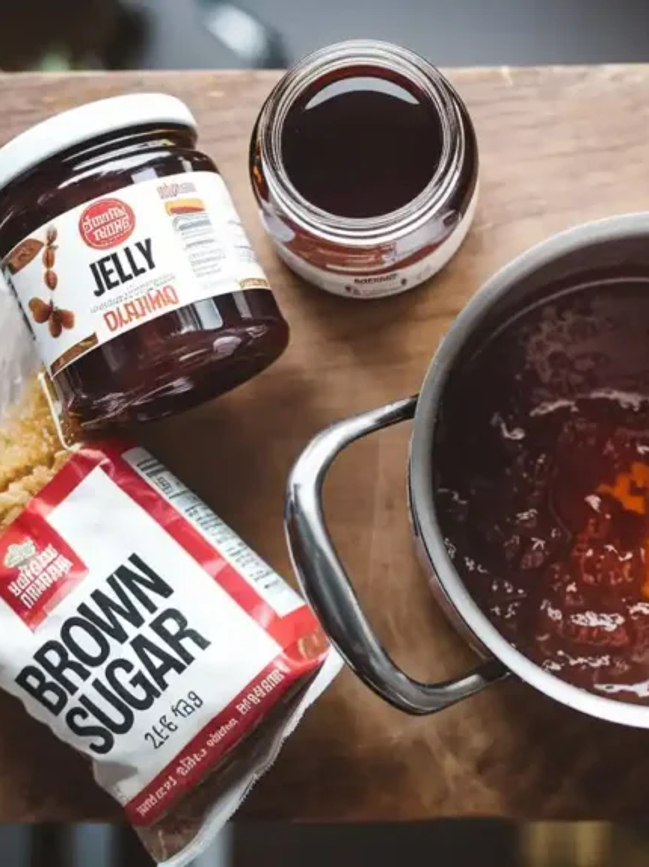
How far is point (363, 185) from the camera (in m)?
0.538
